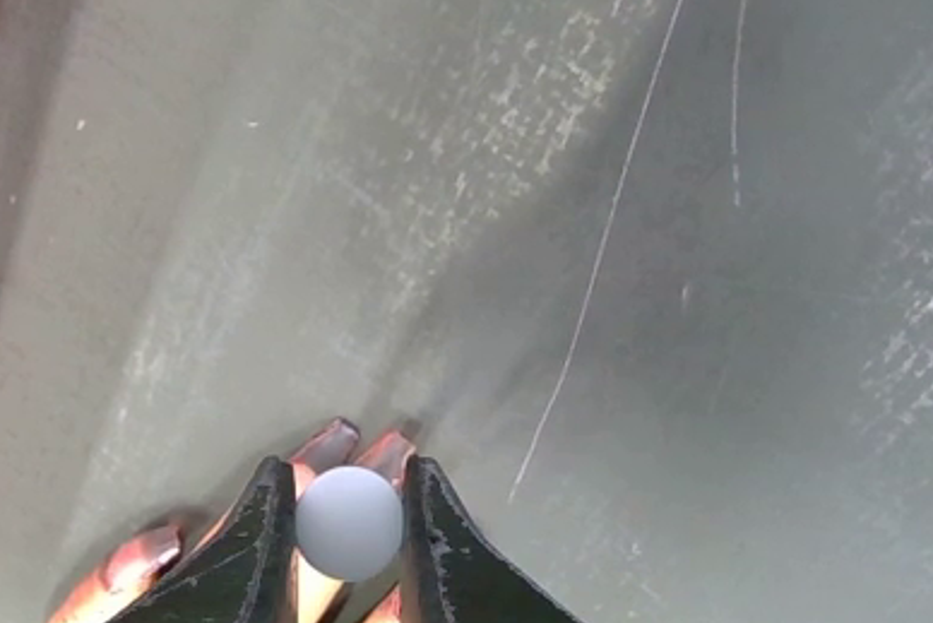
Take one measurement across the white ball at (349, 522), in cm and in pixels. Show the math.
Actual size ≈ 1.7 cm
Opposite edges: (349, 465), (349, 583)
Apparent size = 583 - 465 = 118 px
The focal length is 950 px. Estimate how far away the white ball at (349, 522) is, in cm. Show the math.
Distance = focal length · actual size / apparent size = 950 · 1.7 / 118 = 13.7 cm
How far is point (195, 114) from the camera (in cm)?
17.5
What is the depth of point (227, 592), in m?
0.09
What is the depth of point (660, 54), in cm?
13.9
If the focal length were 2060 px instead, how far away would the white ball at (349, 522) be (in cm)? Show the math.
Distance = focal length · actual size / apparent size = 2060 · 1.7 / 118 = 29.7 cm
